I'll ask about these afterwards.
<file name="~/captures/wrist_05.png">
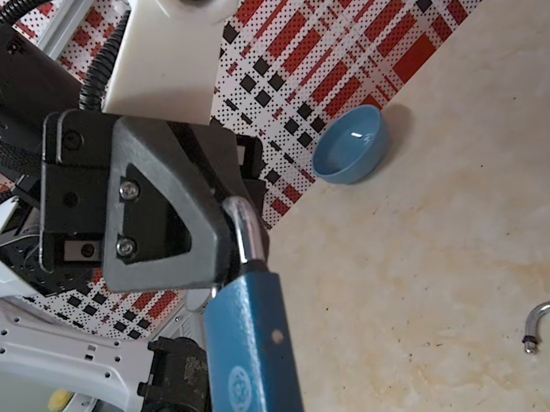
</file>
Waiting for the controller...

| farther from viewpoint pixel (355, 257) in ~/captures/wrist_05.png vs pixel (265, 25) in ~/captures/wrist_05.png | pixel (265, 25) in ~/captures/wrist_05.png |
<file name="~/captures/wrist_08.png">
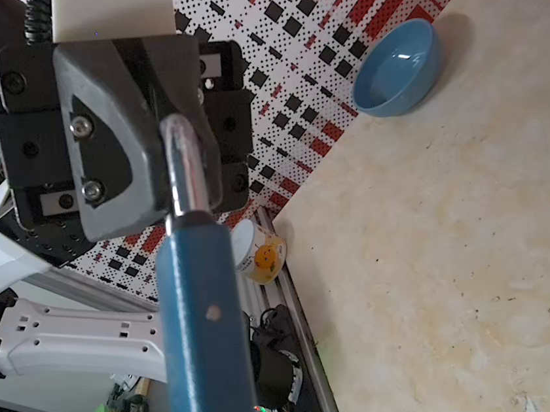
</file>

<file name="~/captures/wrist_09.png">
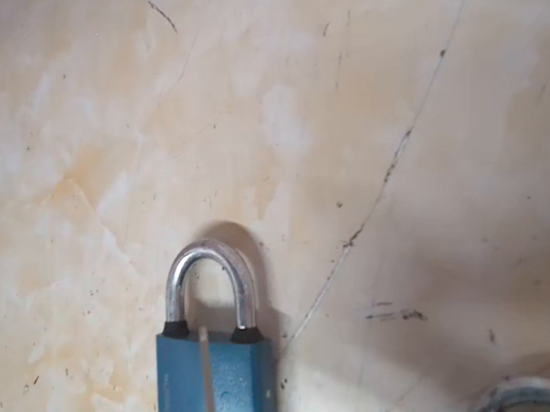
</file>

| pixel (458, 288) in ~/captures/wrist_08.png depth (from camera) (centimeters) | 41.9 |
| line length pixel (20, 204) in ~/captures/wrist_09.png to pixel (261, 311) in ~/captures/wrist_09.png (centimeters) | 16.4 |
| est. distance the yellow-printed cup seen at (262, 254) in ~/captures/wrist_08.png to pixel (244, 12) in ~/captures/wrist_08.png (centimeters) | 31.4 |
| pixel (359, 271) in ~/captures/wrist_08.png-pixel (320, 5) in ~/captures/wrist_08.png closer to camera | pixel (359, 271) in ~/captures/wrist_08.png |
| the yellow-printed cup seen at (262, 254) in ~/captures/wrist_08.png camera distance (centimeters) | 62.5 |
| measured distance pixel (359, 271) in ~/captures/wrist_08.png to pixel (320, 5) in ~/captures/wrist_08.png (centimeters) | 34.8 |
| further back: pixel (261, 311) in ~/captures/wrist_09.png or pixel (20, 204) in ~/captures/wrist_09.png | pixel (20, 204) in ~/captures/wrist_09.png |
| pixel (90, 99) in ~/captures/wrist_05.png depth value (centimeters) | 19.0 |
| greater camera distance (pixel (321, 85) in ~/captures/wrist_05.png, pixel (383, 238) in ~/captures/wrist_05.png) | pixel (321, 85) in ~/captures/wrist_05.png |
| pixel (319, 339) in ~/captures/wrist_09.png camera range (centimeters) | 13.8 |
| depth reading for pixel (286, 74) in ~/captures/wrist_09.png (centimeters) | 15.0 |
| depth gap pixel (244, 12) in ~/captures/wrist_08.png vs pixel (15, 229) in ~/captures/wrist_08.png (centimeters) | 33.6 |
